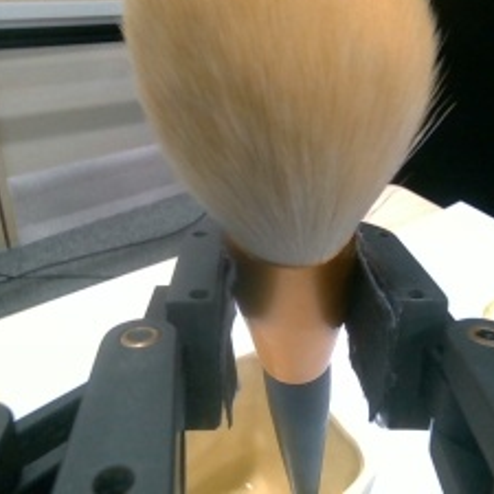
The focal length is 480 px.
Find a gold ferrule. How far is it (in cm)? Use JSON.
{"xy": [290, 299], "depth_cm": 9.0}
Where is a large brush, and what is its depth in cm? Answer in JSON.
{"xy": [284, 51], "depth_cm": 6.0}
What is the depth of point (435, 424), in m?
0.07
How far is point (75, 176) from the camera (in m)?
1.58
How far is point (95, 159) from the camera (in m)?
1.55
